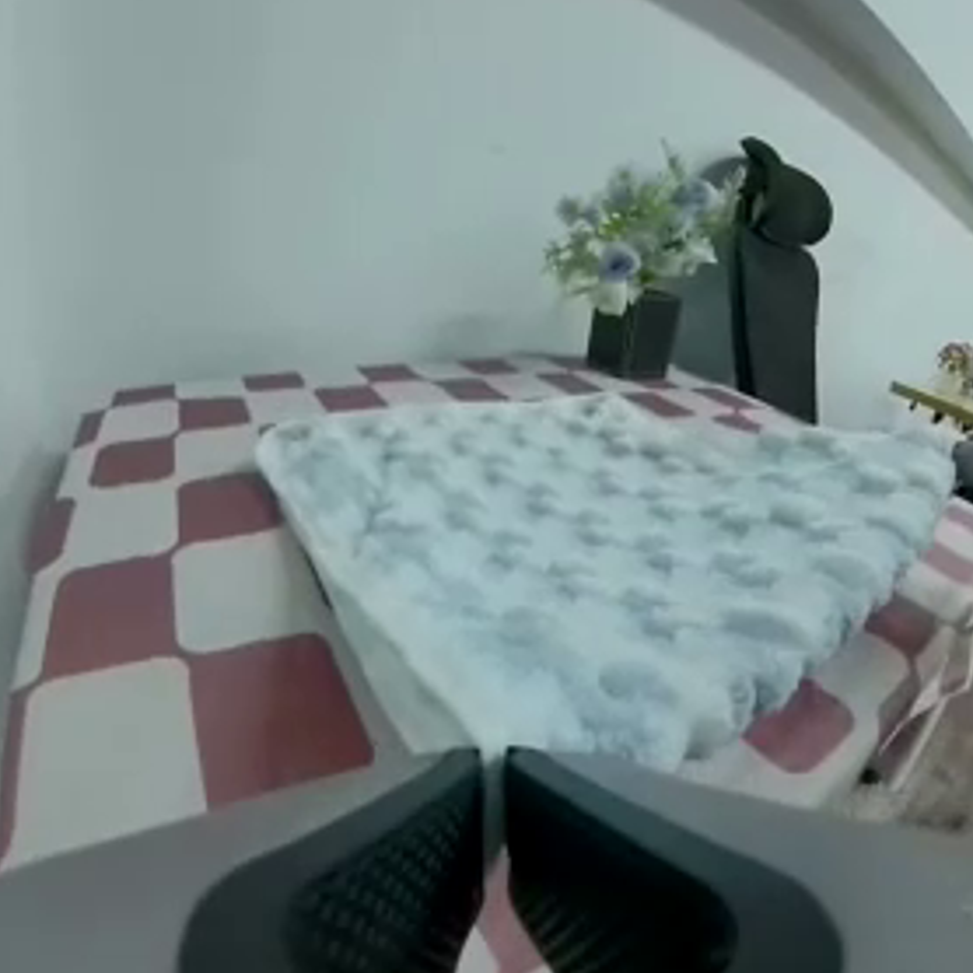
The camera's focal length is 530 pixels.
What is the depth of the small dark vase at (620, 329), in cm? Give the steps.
Real size ≈ 11.7 cm
Endpoints: (591, 323), (674, 340)
Size in the image = √((674 − 591)² + (340 − 323)²) = 85 px
Depth = focal length × real size ÷ size in the image = 530 × 11.7 ÷ 85 = 73.0 cm
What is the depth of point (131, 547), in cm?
27.7
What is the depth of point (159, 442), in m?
0.397
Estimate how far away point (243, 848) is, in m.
0.064
